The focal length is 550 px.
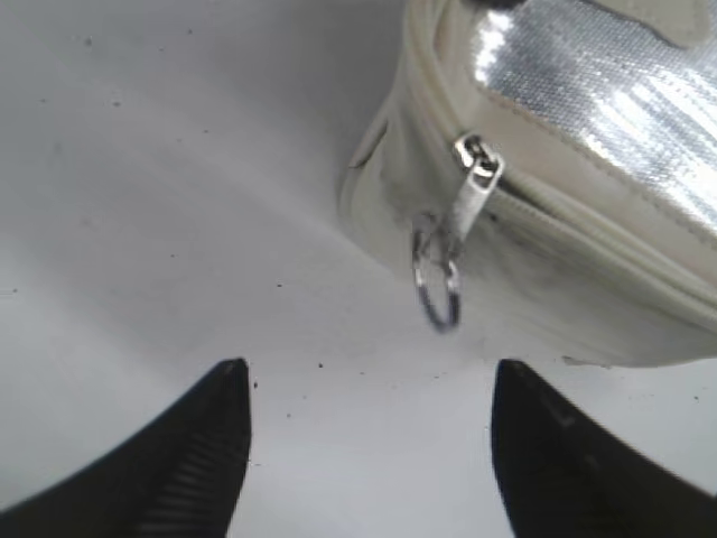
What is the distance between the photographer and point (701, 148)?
13.6 cm

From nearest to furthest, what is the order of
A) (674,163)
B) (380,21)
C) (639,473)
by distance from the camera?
(639,473)
(674,163)
(380,21)

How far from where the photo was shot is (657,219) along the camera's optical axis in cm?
12.6

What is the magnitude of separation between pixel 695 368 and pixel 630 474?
0.791 feet

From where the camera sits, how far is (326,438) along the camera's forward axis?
23.3 centimetres

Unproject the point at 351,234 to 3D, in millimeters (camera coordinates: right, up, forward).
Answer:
(-3, 7, 254)

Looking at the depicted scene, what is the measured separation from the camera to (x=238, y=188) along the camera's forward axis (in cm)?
24.7

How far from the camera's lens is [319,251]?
0.817ft

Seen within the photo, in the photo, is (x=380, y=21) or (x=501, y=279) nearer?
(x=501, y=279)

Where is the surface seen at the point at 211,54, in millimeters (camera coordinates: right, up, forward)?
(-68, 91, 257)

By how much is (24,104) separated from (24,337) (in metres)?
0.10

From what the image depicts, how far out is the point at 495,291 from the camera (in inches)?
6.37

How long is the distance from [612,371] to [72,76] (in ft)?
0.92

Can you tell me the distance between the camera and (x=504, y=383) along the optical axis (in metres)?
0.11

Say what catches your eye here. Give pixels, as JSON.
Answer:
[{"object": "ring", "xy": [437, 281]}]

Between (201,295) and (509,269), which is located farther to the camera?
(201,295)

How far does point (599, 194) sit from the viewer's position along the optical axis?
0.406ft

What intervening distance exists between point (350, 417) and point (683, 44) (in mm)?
179
